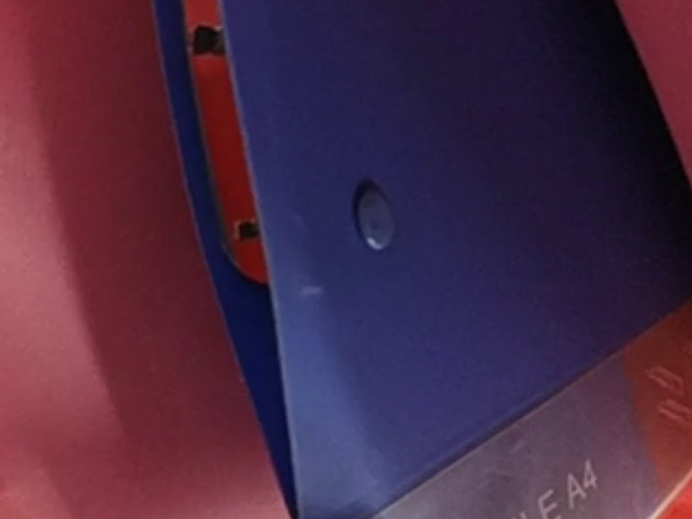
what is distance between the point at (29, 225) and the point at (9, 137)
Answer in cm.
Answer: 1.7 centimetres.
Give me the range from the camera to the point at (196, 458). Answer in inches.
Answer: 6.2 inches.
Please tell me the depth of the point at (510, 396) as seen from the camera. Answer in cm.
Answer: 11.6 centimetres.
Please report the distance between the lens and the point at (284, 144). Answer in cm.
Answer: 9.5 centimetres.
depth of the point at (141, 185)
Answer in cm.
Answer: 15.0 centimetres.
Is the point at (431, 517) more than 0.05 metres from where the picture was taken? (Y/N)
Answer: Y.
